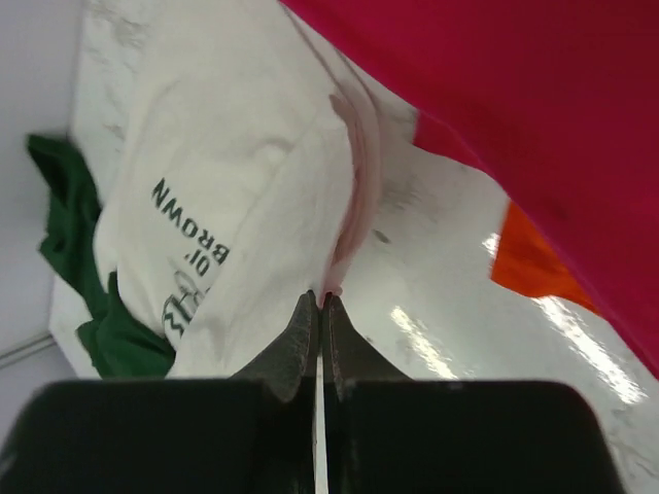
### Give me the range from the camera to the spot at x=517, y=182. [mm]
129 mm

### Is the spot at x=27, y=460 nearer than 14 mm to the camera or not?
No

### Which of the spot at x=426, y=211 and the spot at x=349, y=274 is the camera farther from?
The spot at x=349, y=274

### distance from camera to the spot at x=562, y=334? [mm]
201 mm

